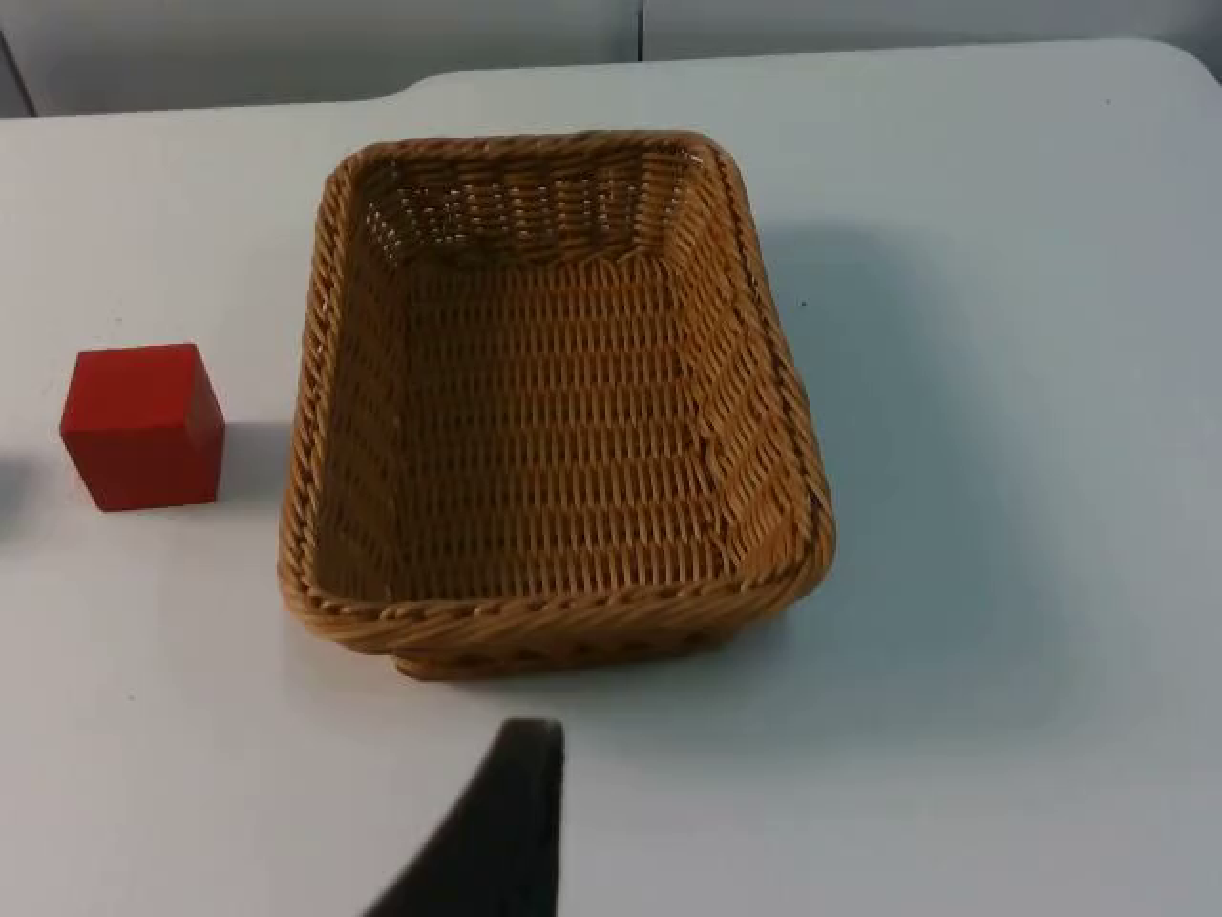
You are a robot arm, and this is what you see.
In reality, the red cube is 6.9 cm wide.
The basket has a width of 20.0 cm.
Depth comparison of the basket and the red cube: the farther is the basket.
